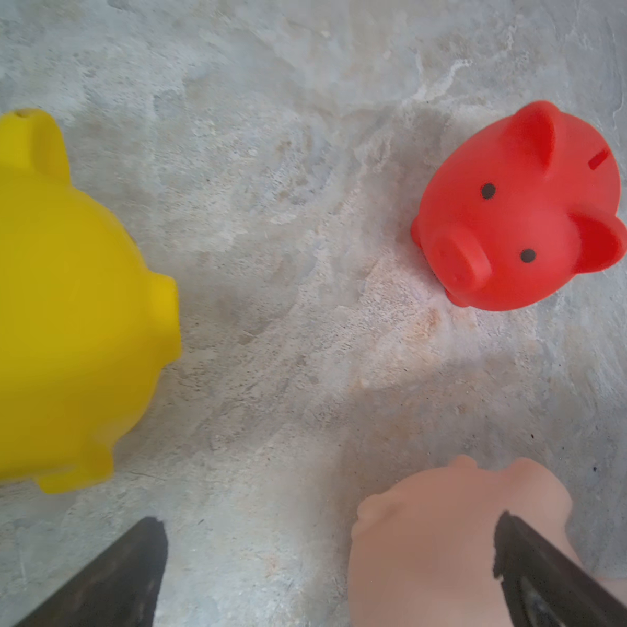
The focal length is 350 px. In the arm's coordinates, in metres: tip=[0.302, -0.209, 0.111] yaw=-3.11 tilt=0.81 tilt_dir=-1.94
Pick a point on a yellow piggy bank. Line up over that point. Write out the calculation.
Yellow piggy bank: pixel (15, 329)
Spot straight below the gripper: (264, 480)
Offset right in the picture ≈ -0.083 m
Offset up in the picture ≈ 0.048 m
Picture right, in the arm's axes = (cos(yaw), sin(yaw)) = (cos(-3.11), sin(-3.11)) = (-1.000, -0.032)
Picture up, in the arm's axes = (-sin(yaw), cos(yaw)) = (0.032, -1.000)
Move = offset right × picture right + offset up × picture up = -0.083 × (-1.000, -0.032) + 0.048 × (0.032, -1.000) = (0.085, -0.045) m
New position = tip + move = (0.302, -0.209) + (0.085, -0.045) = (0.387, -0.254) m
Distance to move = √(0.085² + (-0.045)²) = 0.096 m
Lined up already (within 0.02 m)? 0.096 ≥ 0.02, so no
